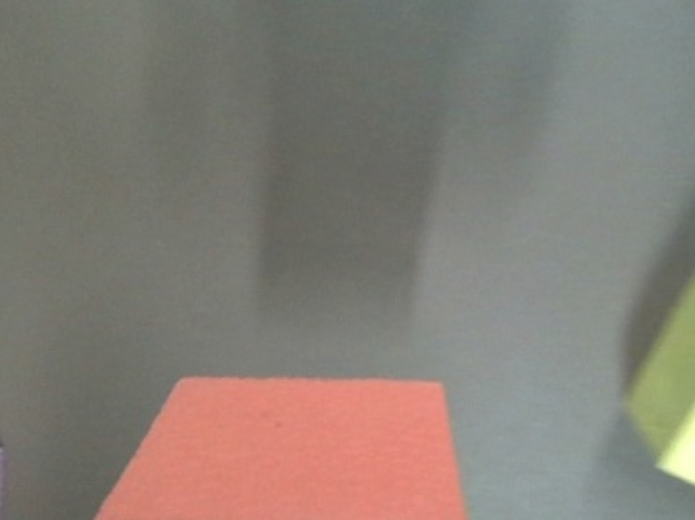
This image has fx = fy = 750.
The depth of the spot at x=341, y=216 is 11.4 in.
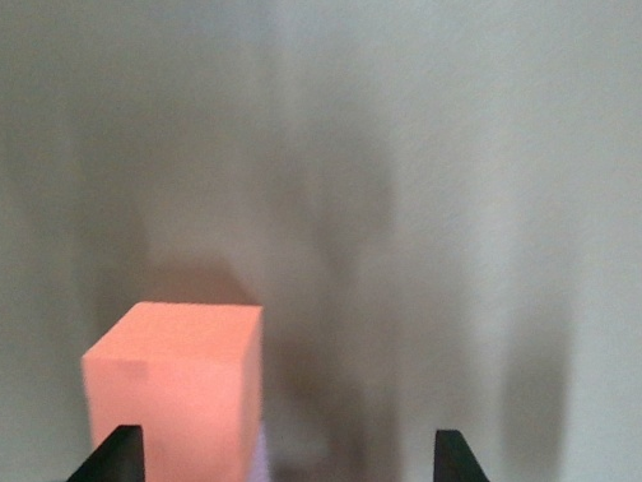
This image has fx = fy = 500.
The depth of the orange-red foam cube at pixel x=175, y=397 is 7.1 in.
